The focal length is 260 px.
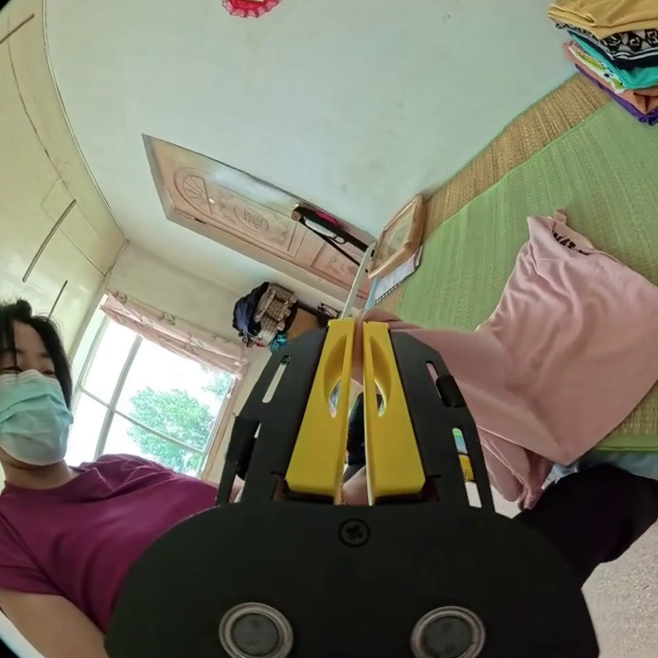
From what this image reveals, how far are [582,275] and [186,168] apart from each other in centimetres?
192.0

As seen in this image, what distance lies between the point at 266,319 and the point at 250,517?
7.538 ft

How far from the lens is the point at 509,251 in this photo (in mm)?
479

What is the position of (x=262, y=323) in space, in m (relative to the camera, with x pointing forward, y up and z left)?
(2.265, 0.050, 0.577)

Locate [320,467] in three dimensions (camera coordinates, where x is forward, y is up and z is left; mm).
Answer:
(63, -35, 3)

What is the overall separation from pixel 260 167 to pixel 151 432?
300.0cm

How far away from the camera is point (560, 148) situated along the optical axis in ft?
1.202

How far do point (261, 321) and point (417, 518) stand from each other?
90.45 inches

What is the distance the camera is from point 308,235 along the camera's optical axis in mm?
1690

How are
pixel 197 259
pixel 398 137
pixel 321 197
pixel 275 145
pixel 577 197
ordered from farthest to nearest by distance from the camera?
pixel 197 259 → pixel 321 197 → pixel 275 145 → pixel 398 137 → pixel 577 197

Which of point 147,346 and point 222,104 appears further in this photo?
point 147,346

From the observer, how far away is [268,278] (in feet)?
7.792

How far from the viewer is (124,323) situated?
245.9 cm

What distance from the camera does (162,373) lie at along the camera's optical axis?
2.746 meters

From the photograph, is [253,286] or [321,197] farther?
[253,286]

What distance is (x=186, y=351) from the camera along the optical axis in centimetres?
261.6

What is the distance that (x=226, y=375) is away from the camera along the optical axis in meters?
2.915

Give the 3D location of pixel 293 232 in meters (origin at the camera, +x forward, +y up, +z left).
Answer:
(1.714, 0.649, 0.251)

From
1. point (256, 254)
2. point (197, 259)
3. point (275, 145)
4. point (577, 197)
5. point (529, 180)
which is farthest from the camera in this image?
point (197, 259)

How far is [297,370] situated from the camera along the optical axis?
90mm

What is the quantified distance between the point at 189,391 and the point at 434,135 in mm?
3191

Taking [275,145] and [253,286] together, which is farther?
[253,286]

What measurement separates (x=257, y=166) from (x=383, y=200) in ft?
2.232
